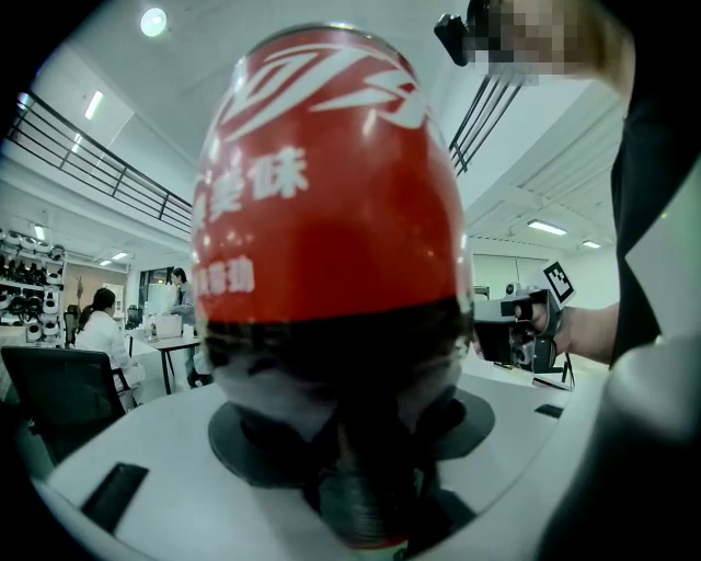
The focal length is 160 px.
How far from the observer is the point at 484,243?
3281mm

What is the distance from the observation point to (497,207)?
6.020 feet

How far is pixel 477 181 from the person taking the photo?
5.284 ft

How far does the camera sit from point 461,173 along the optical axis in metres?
2.021

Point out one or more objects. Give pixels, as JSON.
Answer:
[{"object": "bottle", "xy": [328, 273]}]

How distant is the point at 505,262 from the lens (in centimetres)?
327.0

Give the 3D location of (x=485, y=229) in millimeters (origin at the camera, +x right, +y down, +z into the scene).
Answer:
(2552, -1012, 2602)

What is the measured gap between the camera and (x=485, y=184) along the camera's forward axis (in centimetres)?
146.3

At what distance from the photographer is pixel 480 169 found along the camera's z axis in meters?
1.514

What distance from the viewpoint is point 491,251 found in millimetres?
3267

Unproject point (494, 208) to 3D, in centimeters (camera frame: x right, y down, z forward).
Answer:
(206.6, -107.4, 186.1)
